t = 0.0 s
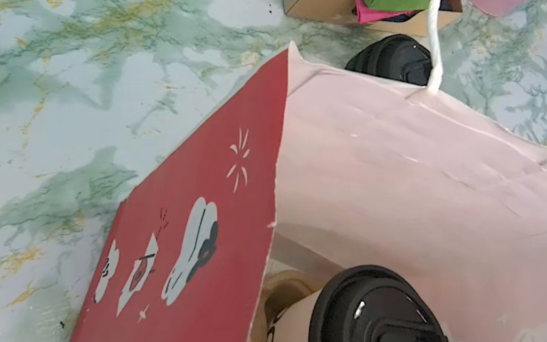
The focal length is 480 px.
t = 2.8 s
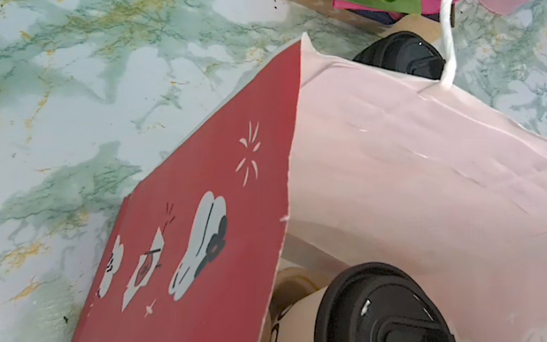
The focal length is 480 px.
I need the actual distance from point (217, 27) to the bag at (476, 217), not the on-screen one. 0.282 meters
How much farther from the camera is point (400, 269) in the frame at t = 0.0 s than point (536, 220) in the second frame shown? 0.103 meters
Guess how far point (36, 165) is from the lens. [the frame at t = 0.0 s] 0.353 meters
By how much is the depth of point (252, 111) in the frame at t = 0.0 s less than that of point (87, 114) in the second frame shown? 0.207 meters
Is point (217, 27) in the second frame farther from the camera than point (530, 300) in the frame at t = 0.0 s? Yes
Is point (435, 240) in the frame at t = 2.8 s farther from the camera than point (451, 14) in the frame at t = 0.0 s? No
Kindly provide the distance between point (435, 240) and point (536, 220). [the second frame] 0.070 meters
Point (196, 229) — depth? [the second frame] 0.191 meters
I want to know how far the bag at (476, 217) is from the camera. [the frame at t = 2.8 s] 0.275 meters
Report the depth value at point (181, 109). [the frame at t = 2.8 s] 0.409 meters
